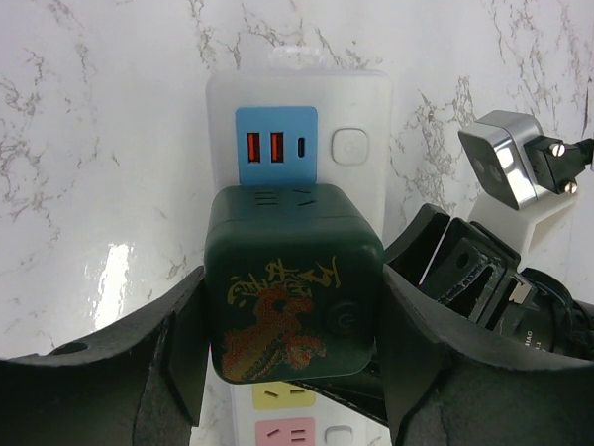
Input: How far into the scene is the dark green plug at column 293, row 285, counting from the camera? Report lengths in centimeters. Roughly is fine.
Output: 12
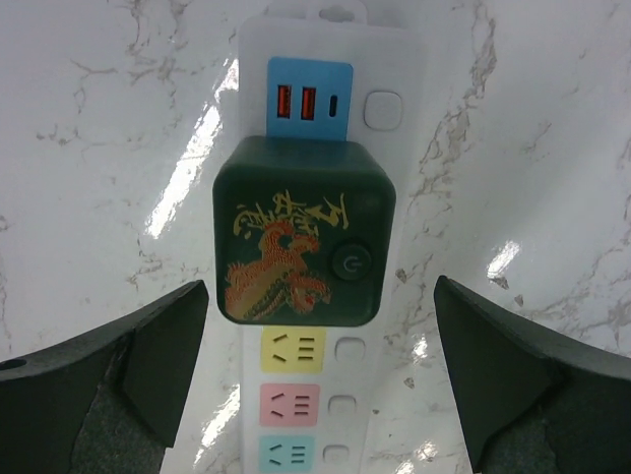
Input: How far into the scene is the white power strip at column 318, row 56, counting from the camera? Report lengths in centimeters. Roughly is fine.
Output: 16
